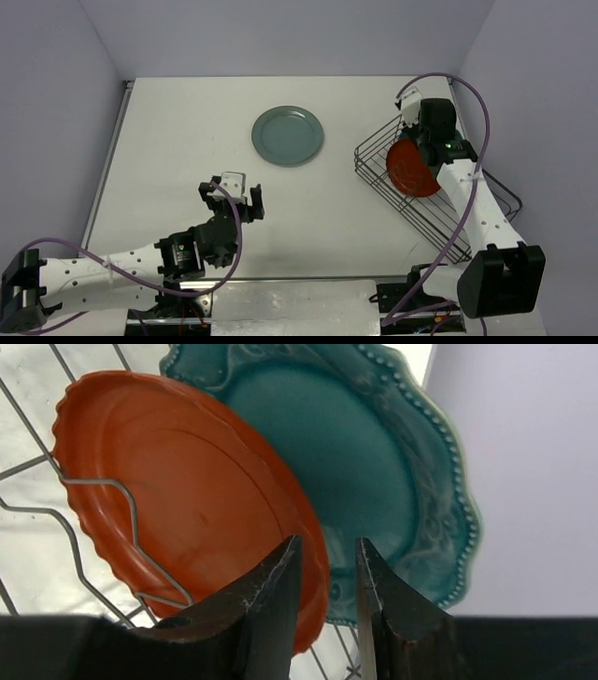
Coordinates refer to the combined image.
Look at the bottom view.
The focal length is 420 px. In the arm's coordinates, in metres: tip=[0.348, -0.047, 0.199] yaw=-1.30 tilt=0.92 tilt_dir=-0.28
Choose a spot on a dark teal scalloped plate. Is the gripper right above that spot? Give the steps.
Dark teal scalloped plate: pixel (366, 442)
Where the gripper would land: (267, 522)
Gap right in the image ≈ 0.044 m
Gap up in the image ≈ 0.035 m
Image right, in the arm's axes = (cos(yaw), sin(yaw)) = (cos(-1.30), sin(-1.30)) = (0.267, -0.964)
Image up, in the arm's axes = (-sin(yaw), cos(yaw)) = (0.964, 0.267)
Move = gap right × image right + gap up × image up = 0.044 × (0.267, -0.964) + 0.035 × (0.964, 0.267) = (0.045, -0.033) m
Goal = tip + move = (0.348, -0.047) + (0.045, -0.033) = (0.393, -0.080) m
Length of the move = √(0.045² + (-0.033)²) = 0.056 m
Lined up (within 0.02 m)? 0.056 ≥ 0.02, so no
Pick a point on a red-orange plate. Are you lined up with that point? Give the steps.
Red-orange plate: pixel (174, 485)
Where the gripper would land: (267, 522)
Gap right in the image ≈ -0.030 m
Gap up in the image ≈ 0.015 m
Image right, in the arm's axes = (cos(yaw), sin(yaw)) = (cos(-1.30), sin(-1.30)) = (0.267, -0.964)
Image up, in the arm's axes = (-sin(yaw), cos(yaw)) = (0.964, 0.267)
Move = gap right × image right + gap up × image up = -0.030 × (0.267, -0.964) + 0.015 × (0.964, 0.267) = (0.006, 0.033) m
Goal = tip + move = (0.348, -0.047) + (0.006, 0.033) = (0.354, -0.014) m
Length of the move = √(0.006² + 0.033²) = 0.034 m
Lined up (within 0.02 m)? 0.034 ≥ 0.02, so no
